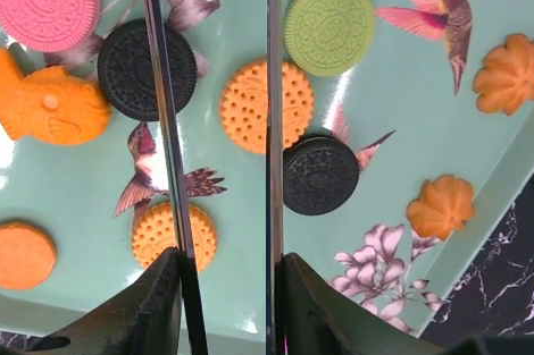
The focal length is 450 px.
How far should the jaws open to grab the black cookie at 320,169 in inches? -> around 1.7 inches
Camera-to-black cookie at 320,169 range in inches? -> around 9.3 inches
